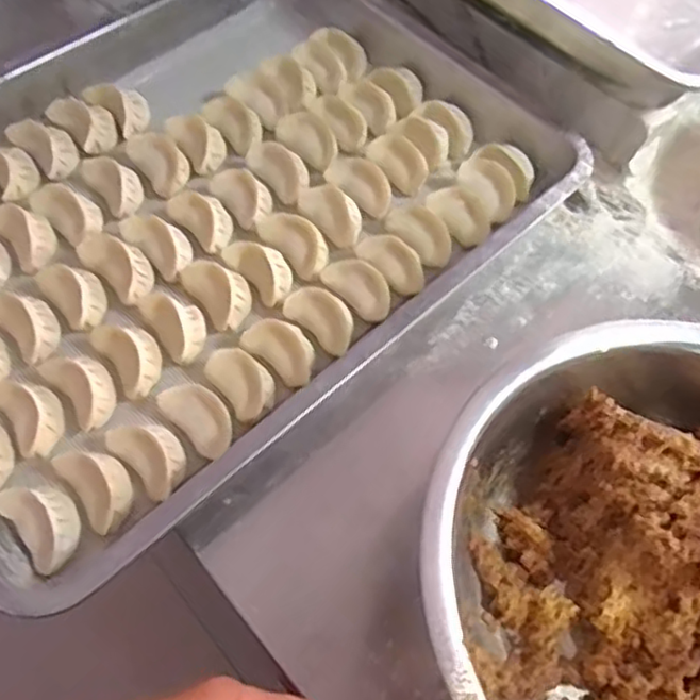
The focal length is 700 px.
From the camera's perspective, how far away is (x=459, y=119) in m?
0.563

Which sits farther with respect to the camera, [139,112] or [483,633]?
[139,112]

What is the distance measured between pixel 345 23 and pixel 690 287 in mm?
365

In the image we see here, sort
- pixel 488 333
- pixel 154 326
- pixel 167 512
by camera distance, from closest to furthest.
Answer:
pixel 167 512 → pixel 154 326 → pixel 488 333

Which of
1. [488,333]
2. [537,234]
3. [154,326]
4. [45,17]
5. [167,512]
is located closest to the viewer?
[167,512]

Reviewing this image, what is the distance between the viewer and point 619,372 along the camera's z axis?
475mm

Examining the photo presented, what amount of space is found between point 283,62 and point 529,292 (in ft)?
0.885

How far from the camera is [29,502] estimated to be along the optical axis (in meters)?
0.357

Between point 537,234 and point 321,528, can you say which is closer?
point 321,528

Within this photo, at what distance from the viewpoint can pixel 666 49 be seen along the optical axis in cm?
62.1

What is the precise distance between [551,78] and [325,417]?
34.7 centimetres

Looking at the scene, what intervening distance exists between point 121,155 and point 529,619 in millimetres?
418

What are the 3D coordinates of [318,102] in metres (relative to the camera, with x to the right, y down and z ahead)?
(-0.026, -0.191, 0.553)

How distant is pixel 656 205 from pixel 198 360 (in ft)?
1.237

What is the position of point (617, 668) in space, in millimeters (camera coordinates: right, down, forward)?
(137, 165, 374)

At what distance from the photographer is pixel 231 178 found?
1.659 ft

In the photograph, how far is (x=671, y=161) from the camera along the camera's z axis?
0.604 metres

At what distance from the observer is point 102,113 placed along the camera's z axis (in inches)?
20.16

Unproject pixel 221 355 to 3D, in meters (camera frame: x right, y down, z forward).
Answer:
(-0.080, 0.004, 0.426)

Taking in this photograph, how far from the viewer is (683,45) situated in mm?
631

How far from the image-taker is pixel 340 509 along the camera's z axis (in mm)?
460

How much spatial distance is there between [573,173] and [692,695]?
0.332 meters
